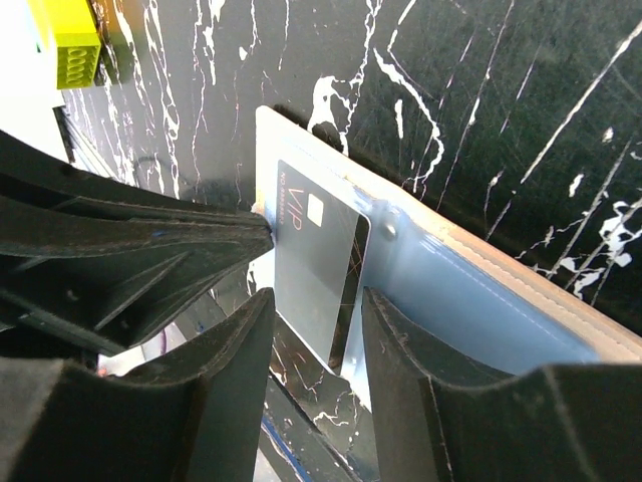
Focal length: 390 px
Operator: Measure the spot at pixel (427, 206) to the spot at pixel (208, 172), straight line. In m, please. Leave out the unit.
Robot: 0.163
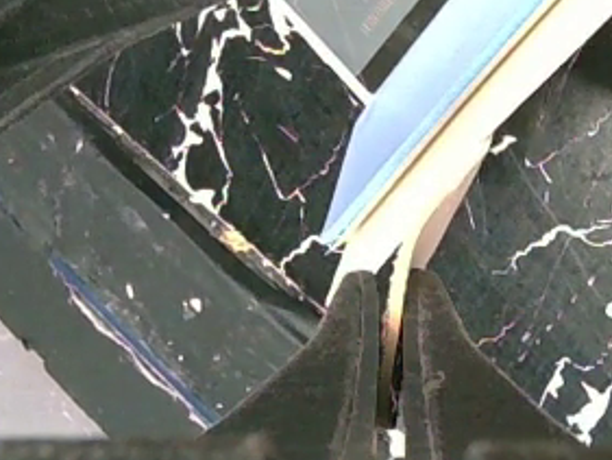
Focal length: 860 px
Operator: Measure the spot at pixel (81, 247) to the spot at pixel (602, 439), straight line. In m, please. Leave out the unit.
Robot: 0.224
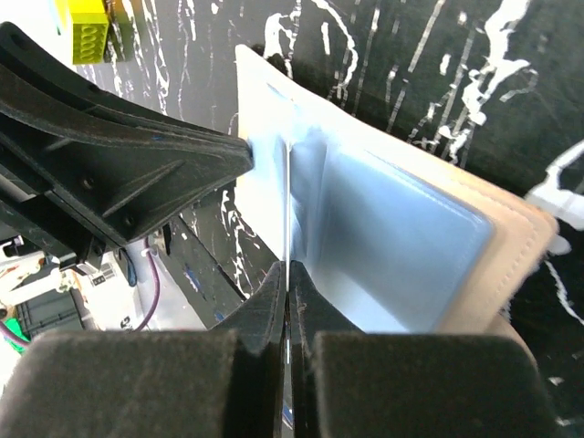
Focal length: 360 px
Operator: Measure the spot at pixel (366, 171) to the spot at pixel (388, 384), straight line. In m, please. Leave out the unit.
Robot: 0.106
